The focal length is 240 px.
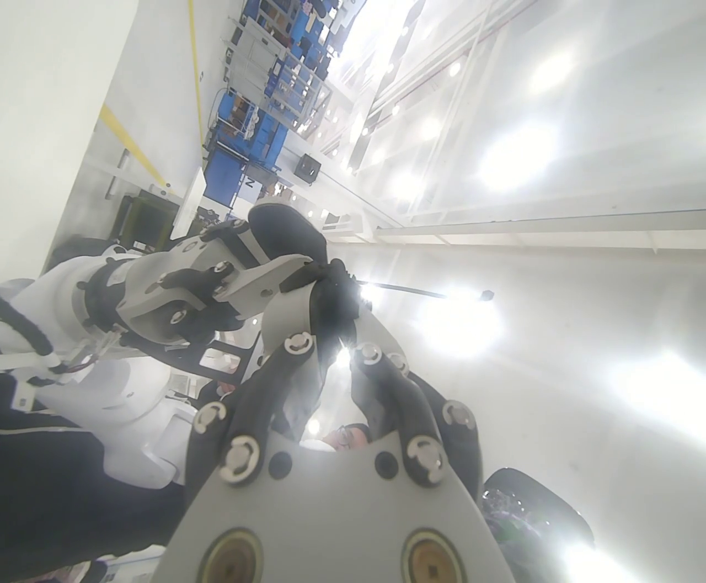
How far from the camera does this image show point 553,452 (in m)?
2.210

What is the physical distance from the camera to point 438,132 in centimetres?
453.4

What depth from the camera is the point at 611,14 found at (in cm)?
267.4

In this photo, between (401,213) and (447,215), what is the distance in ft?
4.050

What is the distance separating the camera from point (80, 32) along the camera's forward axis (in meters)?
0.350

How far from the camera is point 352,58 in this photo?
17.287 ft

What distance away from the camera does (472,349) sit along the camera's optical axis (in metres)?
3.083

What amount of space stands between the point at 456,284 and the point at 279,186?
503.8cm

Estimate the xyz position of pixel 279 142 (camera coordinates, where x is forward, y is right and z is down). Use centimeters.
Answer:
(517.7, -125.8, -310.6)

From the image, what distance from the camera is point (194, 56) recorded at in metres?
2.878

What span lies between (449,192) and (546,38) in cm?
210.5

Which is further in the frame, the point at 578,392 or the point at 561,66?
the point at 561,66

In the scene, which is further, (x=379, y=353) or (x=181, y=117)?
(x=181, y=117)

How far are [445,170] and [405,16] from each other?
3462 mm

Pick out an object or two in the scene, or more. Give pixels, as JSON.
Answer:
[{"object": "black zip tie", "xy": [410, 290]}]

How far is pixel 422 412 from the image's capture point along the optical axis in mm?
71

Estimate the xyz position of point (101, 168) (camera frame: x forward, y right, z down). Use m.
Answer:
(1.933, -1.871, -0.956)
